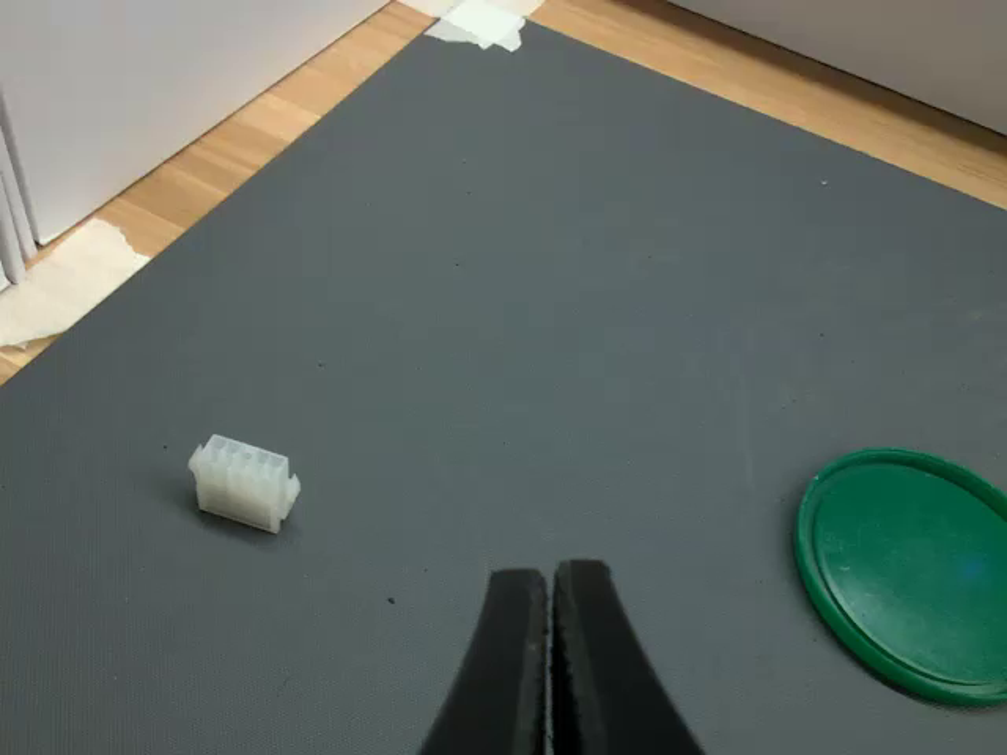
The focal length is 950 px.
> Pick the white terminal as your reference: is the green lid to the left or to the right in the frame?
Right
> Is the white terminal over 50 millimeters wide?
No
